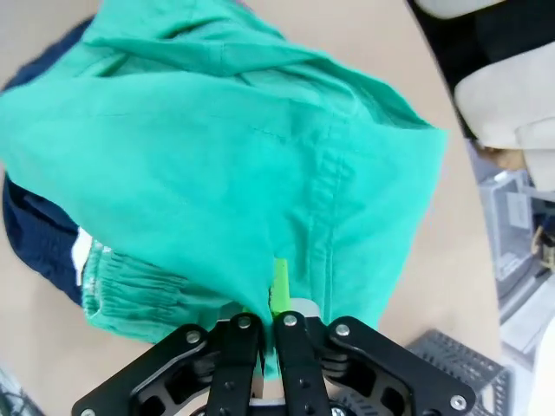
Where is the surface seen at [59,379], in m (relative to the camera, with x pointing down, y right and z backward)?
(0.178, -0.238, -0.250)

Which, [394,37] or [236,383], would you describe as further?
[394,37]

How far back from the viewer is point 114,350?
0.857 feet

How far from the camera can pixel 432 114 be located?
0.297 meters

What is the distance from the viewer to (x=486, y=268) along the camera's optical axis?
0.351m

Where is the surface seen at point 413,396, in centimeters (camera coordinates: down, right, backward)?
(4.9, 3.7, -7.0)

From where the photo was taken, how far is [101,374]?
0.261 meters

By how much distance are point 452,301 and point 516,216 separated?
157.7 centimetres

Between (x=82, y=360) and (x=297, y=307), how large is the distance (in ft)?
0.884

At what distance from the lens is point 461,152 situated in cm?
31.3

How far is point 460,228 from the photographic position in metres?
0.328

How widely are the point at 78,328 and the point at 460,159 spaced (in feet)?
1.443

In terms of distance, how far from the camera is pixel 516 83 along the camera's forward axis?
0.313 metres

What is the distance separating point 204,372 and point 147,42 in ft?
0.591

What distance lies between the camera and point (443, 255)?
1.073 ft

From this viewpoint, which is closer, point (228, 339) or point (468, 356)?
point (228, 339)

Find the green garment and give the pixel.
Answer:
(234, 156)

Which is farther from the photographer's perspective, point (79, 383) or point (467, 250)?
point (467, 250)
